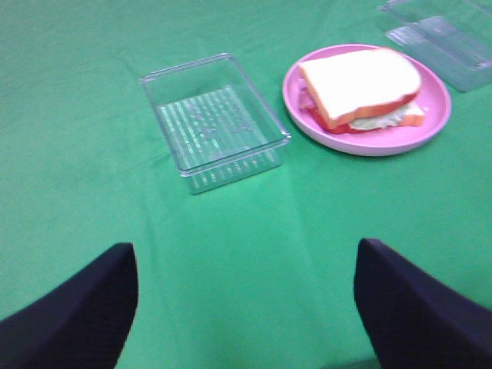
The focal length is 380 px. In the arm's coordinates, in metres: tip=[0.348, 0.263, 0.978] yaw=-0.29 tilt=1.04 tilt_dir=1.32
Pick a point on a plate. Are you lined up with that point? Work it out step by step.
Plate: at (392, 140)
Where the gripper would land if lowered straight down: below the image
Gap right in the image ≈ 0.180 m
Gap up in the image ≈ 0.278 m
Image right, in the arm's axes = (cos(yaw), sin(yaw)) = (cos(-0.29), sin(-0.29)) = (0.958, -0.286)
Image up, in the arm's axes = (-sin(yaw), cos(yaw)) = (0.286, 0.958)
Move = gap right * image right + gap up * image up = 0.180 * (0.958, -0.286) + 0.278 * (0.286, 0.958) = (0.252, 0.215) m
Target = tip + move = (0.348, 0.263) + (0.252, 0.215) = (0.600, 0.478) m
Length of the move = sqrt(0.252^2 + 0.215^2) = 0.331 m
Lined up (within 0.02 m)? 0.331 >= 0.02, so no
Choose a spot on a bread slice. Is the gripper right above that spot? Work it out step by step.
Bread slice: at (363, 84)
Where the gripper would land if lowered straight down: below the image
Gap right in the image ≈ 0.143 m
Gap up in the image ≈ 0.330 m
Image right, in the arm's axes = (cos(yaw), sin(yaw)) = (cos(-0.29), sin(-0.29)) = (0.958, -0.286)
Image up, in the arm's axes = (-sin(yaw), cos(yaw)) = (0.286, 0.958)
Move = gap right * image right + gap up * image up = 0.143 * (0.958, -0.286) + 0.330 * (0.286, 0.958) = (0.231, 0.275) m
Target = tip + move = (0.348, 0.263) + (0.231, 0.275) = (0.579, 0.538) m
Length of the move = sqrt(0.231^2 + 0.275^2) = 0.359 m
Lined up (within 0.02 m)? 0.359 >= 0.02, so no
